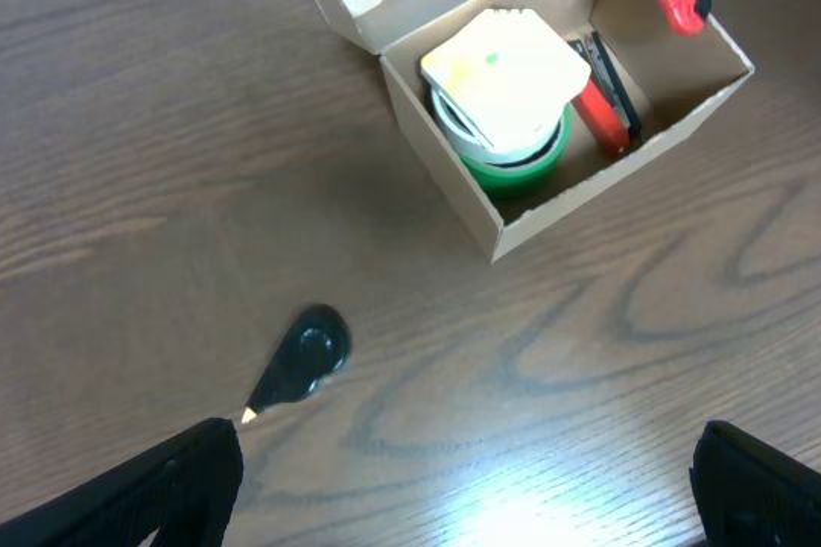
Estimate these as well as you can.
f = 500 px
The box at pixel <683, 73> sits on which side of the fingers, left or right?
right

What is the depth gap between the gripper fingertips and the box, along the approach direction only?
roughly 299 mm

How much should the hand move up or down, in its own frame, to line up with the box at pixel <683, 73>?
up by 48 mm

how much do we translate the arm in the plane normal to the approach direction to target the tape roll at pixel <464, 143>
right by 1 mm, then up by 9 mm

